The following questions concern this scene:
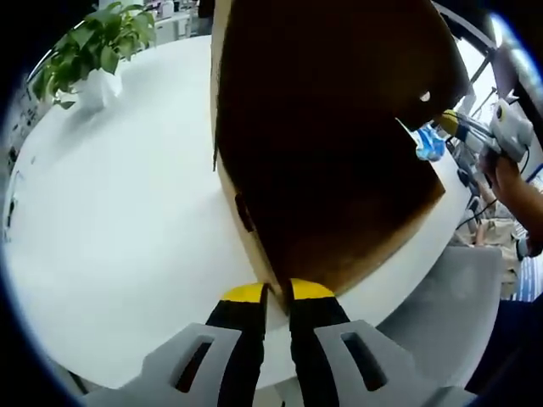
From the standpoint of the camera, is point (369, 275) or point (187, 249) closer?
point (187, 249)

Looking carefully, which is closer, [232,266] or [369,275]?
[232,266]

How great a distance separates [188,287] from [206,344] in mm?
138

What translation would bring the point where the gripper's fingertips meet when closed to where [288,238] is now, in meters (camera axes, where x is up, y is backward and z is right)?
(0.009, -0.076, 0.014)

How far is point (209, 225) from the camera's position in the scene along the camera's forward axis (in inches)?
7.72

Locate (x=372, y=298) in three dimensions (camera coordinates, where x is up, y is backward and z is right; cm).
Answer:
(-13.1, -19.1, 12.7)

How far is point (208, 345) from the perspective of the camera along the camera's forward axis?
48mm

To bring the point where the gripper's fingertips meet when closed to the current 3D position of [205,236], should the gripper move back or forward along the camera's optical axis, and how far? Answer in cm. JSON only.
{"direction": "forward", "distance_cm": 6.6}

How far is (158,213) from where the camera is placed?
188mm

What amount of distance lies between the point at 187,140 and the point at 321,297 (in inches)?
10.69

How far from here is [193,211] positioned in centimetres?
20.0

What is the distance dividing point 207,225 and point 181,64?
0.527 meters

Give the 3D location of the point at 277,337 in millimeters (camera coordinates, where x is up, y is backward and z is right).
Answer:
(-148, -155, -2)

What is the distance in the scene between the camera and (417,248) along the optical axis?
0.786ft

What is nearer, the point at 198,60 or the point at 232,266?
the point at 232,266

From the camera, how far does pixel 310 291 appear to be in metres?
0.091

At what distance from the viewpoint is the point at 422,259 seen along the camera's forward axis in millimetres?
233

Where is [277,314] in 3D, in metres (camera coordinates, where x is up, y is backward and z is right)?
(-0.123, -0.168, -0.001)

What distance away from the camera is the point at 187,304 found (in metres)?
0.152

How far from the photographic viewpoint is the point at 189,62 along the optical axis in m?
0.374

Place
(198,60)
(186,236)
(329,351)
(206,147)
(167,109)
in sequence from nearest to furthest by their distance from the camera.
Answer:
(329,351), (186,236), (206,147), (167,109), (198,60)

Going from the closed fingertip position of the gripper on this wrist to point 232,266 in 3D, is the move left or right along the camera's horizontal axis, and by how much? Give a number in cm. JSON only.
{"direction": "left", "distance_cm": 4.8}

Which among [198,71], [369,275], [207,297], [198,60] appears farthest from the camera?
[198,60]

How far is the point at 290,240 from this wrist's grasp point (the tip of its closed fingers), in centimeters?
7.8

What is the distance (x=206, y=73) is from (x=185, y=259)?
43.9cm

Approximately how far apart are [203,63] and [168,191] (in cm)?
44.0

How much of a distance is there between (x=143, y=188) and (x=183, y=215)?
0.262 ft
